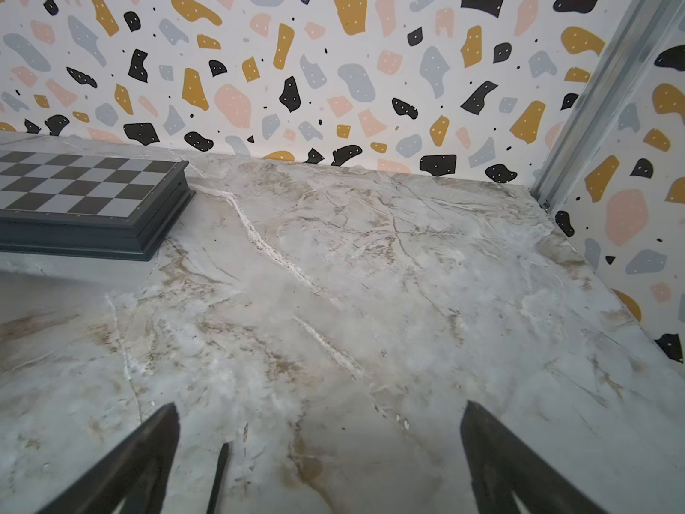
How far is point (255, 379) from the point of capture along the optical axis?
19.2 centimetres

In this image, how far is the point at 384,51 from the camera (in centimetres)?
38.8

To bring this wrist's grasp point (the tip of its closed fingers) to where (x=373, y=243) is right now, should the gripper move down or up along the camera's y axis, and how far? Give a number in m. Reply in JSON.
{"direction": "up", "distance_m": 0.064}

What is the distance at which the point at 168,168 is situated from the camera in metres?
0.312

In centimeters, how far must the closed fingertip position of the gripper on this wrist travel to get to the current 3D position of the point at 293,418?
9.7

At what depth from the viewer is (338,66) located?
0.400 metres

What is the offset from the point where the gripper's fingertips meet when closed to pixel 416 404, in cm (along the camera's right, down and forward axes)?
(5.6, 4.1, 10.0)

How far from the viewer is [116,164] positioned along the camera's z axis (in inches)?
12.02

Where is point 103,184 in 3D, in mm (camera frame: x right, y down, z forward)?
(-243, -69, 275)

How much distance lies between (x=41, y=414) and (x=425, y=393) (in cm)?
23.9

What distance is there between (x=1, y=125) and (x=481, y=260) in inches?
31.16

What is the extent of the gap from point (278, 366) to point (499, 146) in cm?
44.5

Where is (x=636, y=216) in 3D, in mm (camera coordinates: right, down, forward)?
(336, -44, 358)

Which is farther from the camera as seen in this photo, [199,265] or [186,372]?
[199,265]

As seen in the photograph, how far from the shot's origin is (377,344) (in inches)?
8.79

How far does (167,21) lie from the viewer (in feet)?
1.221

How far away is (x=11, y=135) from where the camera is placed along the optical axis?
1.371 ft

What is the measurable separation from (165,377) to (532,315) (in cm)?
29.5

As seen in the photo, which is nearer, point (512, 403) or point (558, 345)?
point (512, 403)

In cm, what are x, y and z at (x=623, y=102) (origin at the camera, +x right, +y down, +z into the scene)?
(34.6, -18.0, 38.3)

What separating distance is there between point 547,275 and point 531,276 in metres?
0.018

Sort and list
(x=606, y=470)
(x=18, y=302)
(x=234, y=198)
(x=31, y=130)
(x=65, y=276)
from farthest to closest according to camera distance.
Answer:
(x=31, y=130) → (x=234, y=198) → (x=65, y=276) → (x=18, y=302) → (x=606, y=470)

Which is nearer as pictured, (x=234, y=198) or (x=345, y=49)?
(x=234, y=198)

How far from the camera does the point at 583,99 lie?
40.6cm

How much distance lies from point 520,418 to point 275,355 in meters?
0.166

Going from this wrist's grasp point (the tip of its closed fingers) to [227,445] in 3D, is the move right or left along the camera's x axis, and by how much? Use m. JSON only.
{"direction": "left", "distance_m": 0.058}

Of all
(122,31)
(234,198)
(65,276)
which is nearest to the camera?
(65,276)
